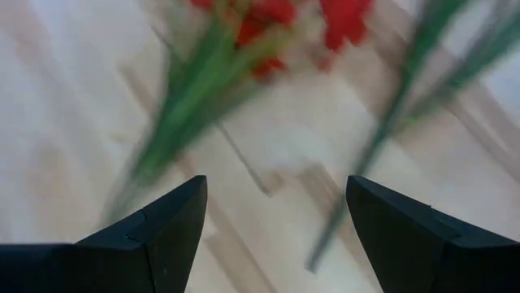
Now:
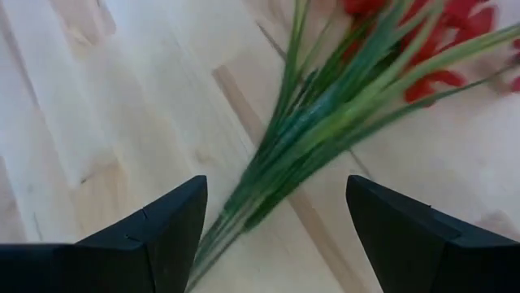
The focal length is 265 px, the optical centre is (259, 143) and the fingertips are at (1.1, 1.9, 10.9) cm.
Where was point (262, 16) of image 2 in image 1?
[153, 16]
